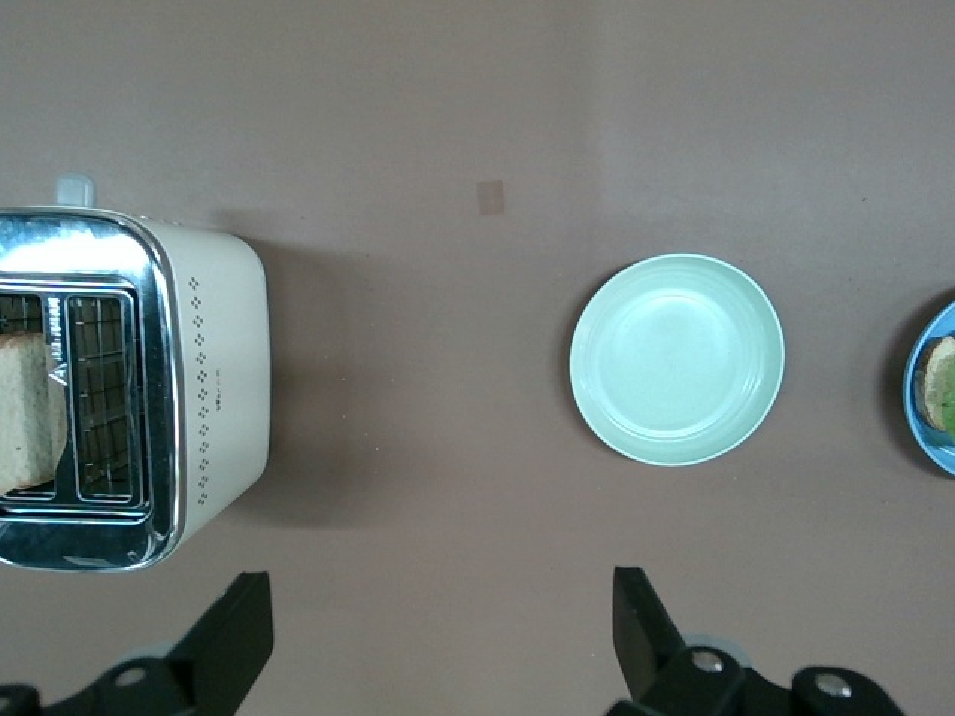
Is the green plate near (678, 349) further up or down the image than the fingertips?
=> up
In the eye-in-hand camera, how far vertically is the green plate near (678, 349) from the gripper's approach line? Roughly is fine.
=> up: 4 cm
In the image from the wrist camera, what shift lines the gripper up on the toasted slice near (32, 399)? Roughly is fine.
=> left: 29 cm, up: 2 cm
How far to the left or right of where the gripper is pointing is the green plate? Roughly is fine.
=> right: 20 cm
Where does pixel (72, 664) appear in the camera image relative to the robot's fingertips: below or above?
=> below
